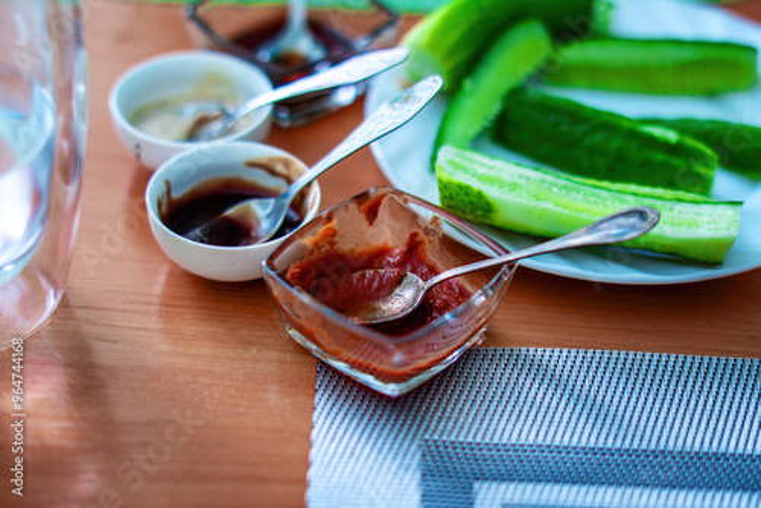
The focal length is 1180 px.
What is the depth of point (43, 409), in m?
0.440
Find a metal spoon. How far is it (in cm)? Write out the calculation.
Pixel: (569, 241)
Edges: (344, 314), (658, 213)
Span in the image = √((658 - 344)² + (314 - 213)²) = 330 px
Physical span ≈ 12.4 cm
Distance = focal length · physical span / span in the image = 1180 · 12.4 / 330 = 44.3 cm
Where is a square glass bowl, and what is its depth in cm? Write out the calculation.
Pixel: (346, 254)
Edges: (264, 269), (498, 306)
Span in the image = √((498 - 264)² + (306 - 269)²) = 237 px
Physical span ≈ 8.9 cm
Distance = focal length · physical span / span in the image = 1180 · 8.9 / 237 = 44.3 cm
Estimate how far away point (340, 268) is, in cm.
46.6
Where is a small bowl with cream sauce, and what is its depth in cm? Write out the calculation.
Pixel: (181, 101)
Edges: (111, 117), (270, 82)
Span in the image = √((270 - 111)² + (117 - 82)²) = 163 px
Physical span ≈ 7.8 cm
Distance = focal length · physical span / span in the image = 1180 · 7.8 / 163 = 56.5 cm
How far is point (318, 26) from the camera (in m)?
0.621
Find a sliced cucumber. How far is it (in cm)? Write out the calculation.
Pixel: (577, 204)
Edges: (437, 177), (735, 238)
Span in the image = √((735 - 437)² + (238 - 177)²) = 304 px
Physical span ≈ 12.8 cm
Distance = focal length · physical span / span in the image = 1180 · 12.8 / 304 = 49.7 cm
